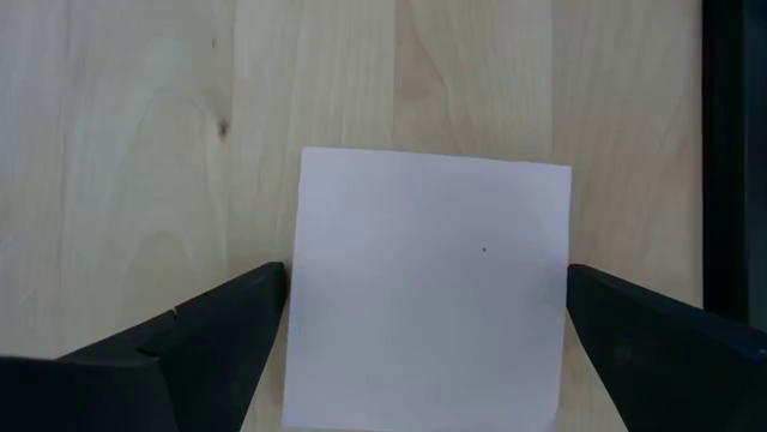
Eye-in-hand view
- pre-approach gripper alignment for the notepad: 1 millimetre to the right, 7 millimetres up.
